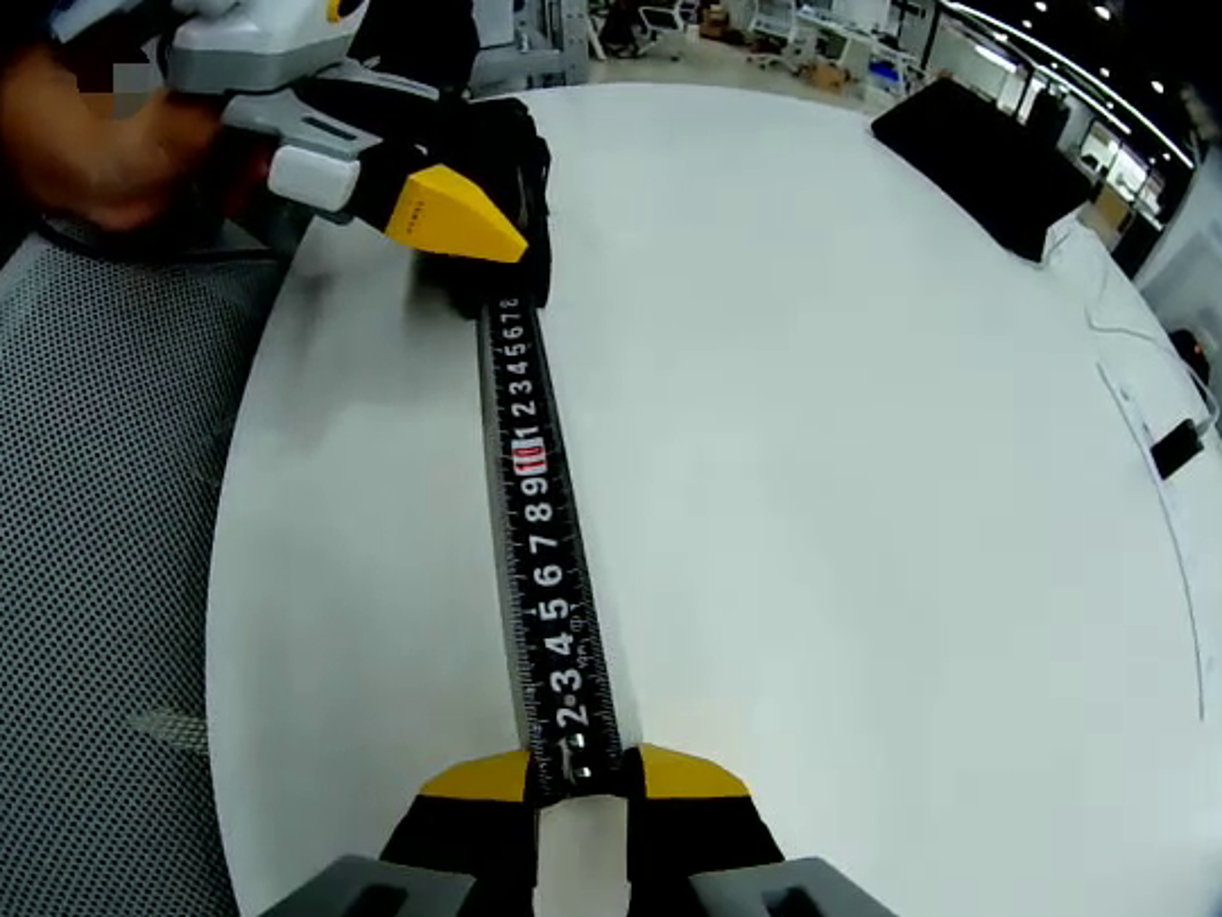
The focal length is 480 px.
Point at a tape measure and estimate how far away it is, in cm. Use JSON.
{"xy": [557, 650], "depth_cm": 11.9}
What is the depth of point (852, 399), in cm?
17.3
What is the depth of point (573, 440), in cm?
16.7
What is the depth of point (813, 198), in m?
0.239
